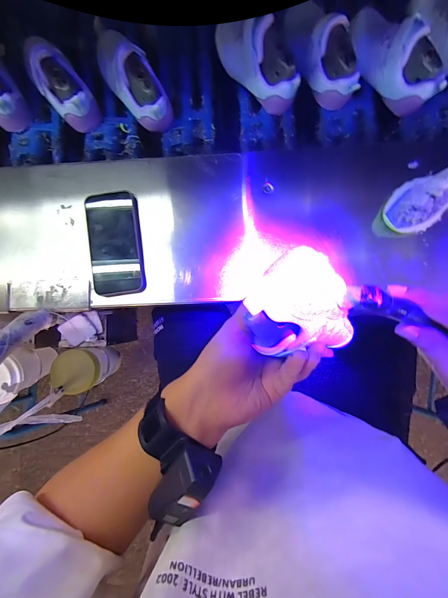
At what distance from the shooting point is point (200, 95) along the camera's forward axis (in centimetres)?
48.5

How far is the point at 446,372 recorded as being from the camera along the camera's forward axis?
0.224 meters

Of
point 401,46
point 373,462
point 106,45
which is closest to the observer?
point 373,462

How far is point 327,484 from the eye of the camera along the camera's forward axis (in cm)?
24.0

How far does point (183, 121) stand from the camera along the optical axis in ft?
1.578

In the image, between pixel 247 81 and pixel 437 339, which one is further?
pixel 247 81

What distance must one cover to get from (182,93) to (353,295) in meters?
0.509

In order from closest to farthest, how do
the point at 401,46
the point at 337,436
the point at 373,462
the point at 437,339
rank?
the point at 437,339, the point at 373,462, the point at 337,436, the point at 401,46

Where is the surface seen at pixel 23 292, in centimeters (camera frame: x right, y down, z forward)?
(-32.9, -1.0, 43.6)

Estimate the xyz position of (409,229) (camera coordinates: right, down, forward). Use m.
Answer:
(0.281, -0.105, 0.403)

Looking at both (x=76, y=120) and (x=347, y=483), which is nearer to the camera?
(x=347, y=483)

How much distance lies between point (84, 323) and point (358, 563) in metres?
0.466

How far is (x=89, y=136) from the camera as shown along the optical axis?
0.484 meters

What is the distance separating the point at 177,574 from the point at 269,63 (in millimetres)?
609

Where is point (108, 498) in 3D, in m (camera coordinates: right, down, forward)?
(-0.103, 0.178, 0.236)

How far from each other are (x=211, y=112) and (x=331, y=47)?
8.16 inches

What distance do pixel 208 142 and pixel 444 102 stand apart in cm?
42.0

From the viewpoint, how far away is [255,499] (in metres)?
0.231

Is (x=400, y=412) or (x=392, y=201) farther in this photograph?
(x=400, y=412)

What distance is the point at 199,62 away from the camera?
484 millimetres

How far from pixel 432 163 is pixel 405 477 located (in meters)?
0.456

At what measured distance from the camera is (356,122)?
465mm

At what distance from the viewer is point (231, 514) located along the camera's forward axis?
0.711ft
